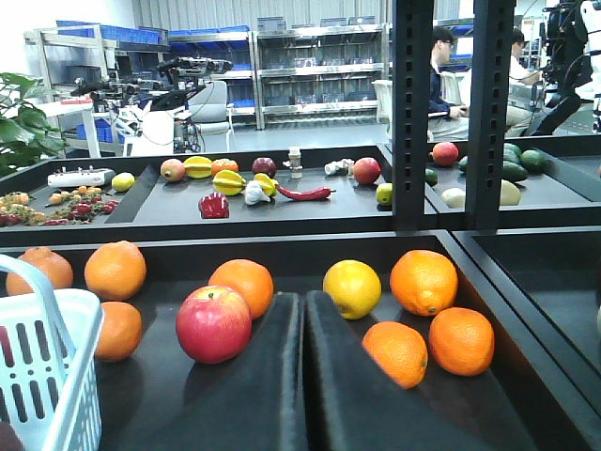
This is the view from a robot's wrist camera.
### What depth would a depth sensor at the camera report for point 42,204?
Roughly 1355 millimetres.

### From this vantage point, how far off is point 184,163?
Roughly 1532 millimetres.

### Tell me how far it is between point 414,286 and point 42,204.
Roughly 1150 millimetres.

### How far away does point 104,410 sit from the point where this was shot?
Roughly 535 millimetres.

